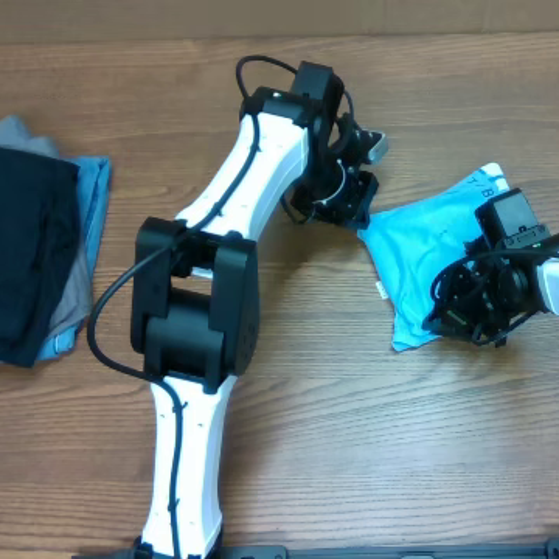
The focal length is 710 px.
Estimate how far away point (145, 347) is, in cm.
58.4
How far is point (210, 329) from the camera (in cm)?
57.5
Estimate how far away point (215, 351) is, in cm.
57.5
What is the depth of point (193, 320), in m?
0.577
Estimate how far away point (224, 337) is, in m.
0.575
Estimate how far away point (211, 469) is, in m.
0.665
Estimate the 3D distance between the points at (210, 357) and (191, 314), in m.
0.039
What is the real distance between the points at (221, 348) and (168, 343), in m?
0.045
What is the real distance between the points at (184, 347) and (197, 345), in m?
0.012
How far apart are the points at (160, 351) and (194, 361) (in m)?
0.030
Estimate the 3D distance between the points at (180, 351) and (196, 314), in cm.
3.3
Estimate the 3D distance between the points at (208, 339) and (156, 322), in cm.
4.6
